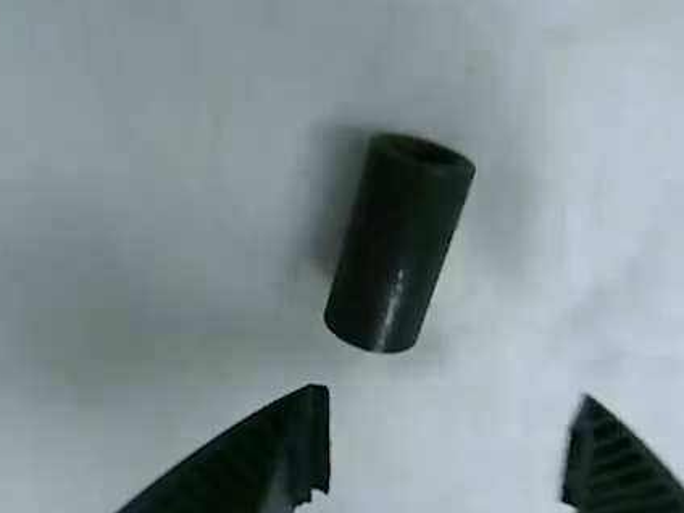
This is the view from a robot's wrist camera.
| the black sleeve at (x=399, y=242) distance from lens | 13.4cm |
| depth reading for the white table at (x=41, y=115) | 14.5cm |
| nearer to lens (point (x=173, y=86) / point (x=191, y=329)) | point (x=173, y=86) |
